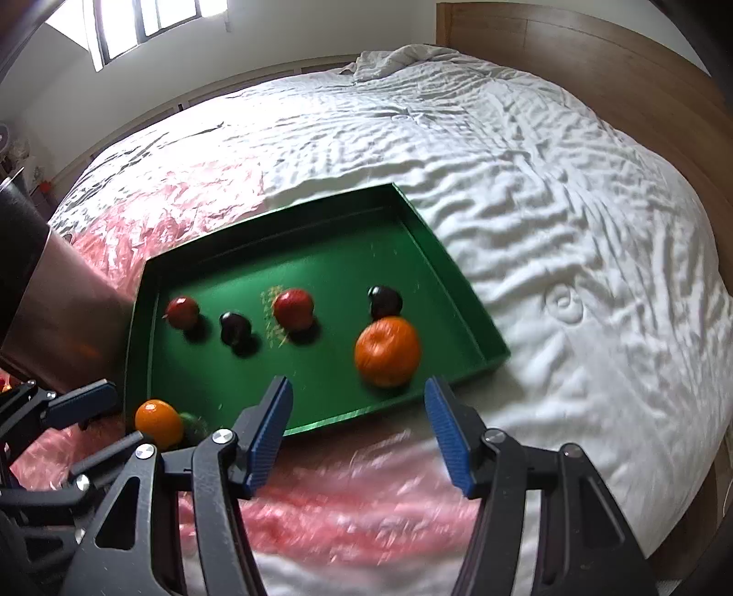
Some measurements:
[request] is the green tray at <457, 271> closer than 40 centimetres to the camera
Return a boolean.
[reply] True
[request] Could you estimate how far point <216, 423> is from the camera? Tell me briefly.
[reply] I'd estimate 18.7 centimetres.
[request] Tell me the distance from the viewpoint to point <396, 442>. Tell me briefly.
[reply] Depth: 16.4 centimetres.
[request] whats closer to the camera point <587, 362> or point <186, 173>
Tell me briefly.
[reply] Point <587, 362> is nearer.
